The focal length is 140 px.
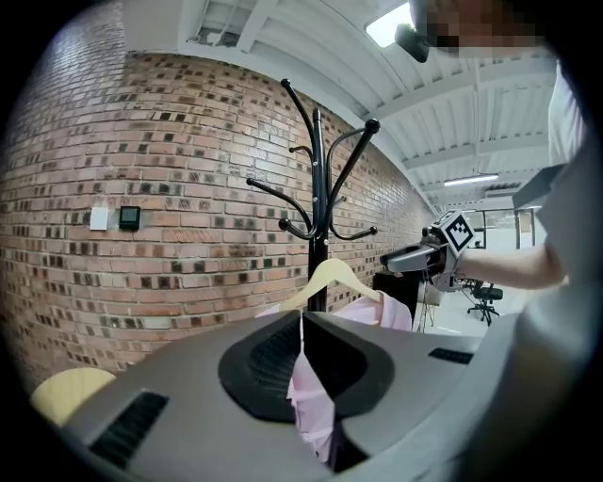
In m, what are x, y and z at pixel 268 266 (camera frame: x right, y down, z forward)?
(-0.173, 0.156, 0.721)

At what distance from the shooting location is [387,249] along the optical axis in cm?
158.5

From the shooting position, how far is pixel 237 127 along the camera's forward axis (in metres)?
0.62

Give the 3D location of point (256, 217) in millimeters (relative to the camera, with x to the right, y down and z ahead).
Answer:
(-222, -96, 689)

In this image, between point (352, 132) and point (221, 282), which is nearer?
point (352, 132)

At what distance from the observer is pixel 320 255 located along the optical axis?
35.4 centimetres

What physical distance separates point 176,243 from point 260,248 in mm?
384

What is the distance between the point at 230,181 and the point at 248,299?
1.937 feet

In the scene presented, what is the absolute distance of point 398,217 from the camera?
5.993 ft

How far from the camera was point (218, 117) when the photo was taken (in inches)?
21.70

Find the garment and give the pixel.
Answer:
[311, 405]

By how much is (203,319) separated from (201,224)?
441 millimetres

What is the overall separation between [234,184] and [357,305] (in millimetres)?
696

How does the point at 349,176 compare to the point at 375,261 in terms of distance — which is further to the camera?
the point at 375,261

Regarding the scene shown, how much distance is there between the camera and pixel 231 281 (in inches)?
24.19

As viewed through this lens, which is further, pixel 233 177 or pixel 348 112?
pixel 348 112

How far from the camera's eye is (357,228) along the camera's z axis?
1185mm

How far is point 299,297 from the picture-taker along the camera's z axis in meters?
0.29
